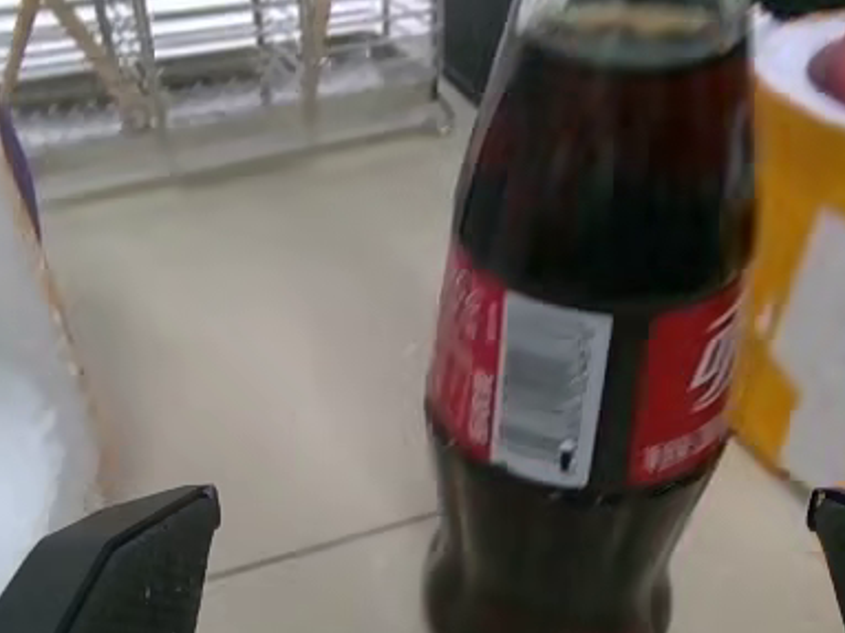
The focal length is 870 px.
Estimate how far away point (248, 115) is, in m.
0.418
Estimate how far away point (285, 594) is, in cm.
22.7
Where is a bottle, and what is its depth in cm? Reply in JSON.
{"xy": [605, 190], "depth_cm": 12.2}
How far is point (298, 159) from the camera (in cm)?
42.1
